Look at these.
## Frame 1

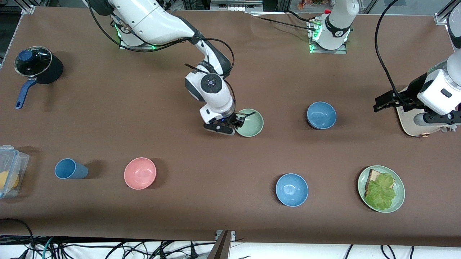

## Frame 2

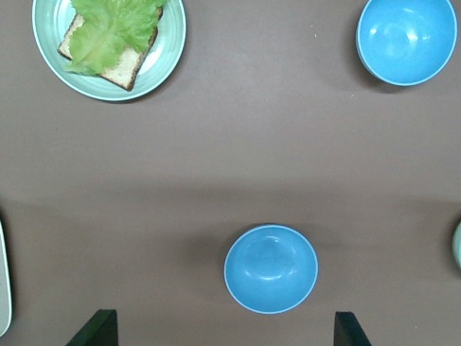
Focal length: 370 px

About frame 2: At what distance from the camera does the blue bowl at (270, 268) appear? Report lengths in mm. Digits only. 562
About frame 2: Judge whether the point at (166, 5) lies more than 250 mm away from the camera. yes
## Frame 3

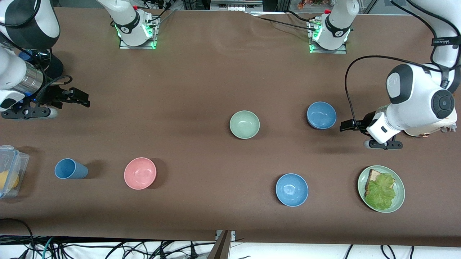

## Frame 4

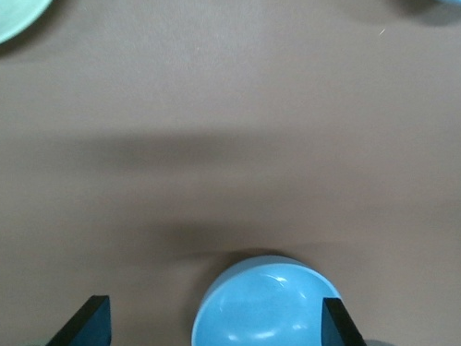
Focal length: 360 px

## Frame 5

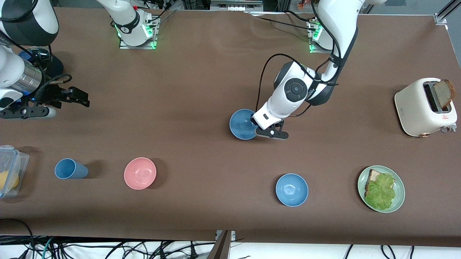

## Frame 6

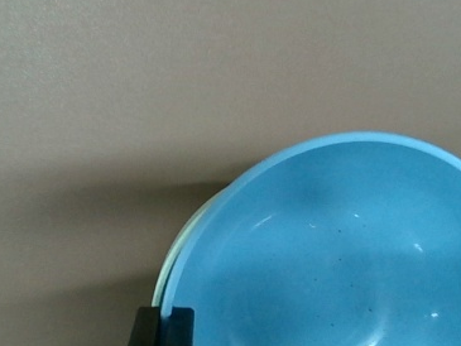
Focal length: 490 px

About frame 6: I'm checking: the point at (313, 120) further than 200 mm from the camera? yes
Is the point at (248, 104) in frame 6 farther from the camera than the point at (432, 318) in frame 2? no
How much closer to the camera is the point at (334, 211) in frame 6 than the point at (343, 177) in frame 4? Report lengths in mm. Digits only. 141
